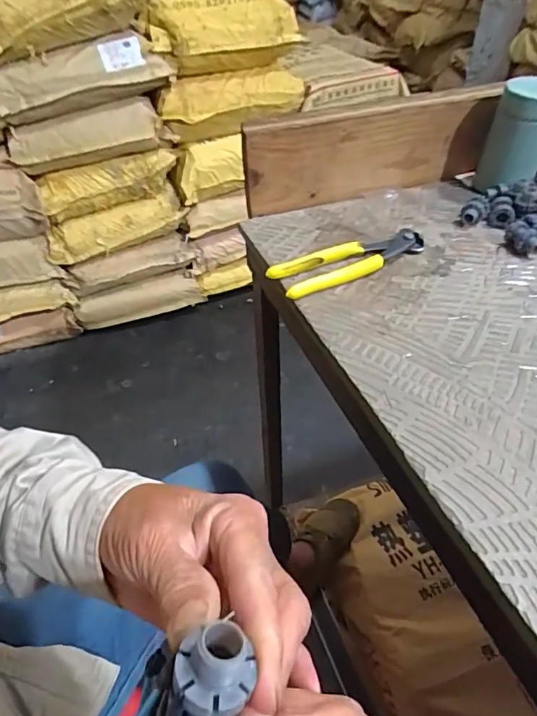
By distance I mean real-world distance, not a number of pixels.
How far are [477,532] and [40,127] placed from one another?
1346 millimetres

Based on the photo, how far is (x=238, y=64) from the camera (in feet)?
4.366

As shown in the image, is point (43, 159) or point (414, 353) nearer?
point (414, 353)

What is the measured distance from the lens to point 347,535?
878 millimetres

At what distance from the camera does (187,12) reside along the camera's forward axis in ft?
4.175

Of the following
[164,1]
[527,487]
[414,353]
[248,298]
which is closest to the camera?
[527,487]

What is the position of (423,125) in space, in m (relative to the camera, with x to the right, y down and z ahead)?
(0.175, -0.262, 0.558)

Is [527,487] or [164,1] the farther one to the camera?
[164,1]

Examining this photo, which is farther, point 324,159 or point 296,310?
point 324,159

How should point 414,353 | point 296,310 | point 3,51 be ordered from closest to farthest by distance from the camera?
point 414,353
point 296,310
point 3,51

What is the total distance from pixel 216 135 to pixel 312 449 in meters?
0.922

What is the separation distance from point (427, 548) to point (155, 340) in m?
1.024

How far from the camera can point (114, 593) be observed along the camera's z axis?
216 mm

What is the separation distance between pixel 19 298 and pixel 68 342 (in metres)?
0.191

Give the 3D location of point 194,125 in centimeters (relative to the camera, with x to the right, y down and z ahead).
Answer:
(-20.6, -64.5, 135.3)

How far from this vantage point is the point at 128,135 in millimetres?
1292

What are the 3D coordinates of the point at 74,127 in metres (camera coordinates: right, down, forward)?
(-0.495, -0.585, 1.234)

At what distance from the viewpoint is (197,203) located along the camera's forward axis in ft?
4.815

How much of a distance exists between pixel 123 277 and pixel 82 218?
0.674ft

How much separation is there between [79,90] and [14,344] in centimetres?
73.9

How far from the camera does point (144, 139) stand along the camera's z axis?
1315 mm

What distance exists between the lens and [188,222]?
4.894 feet

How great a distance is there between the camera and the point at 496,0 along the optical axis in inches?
76.96
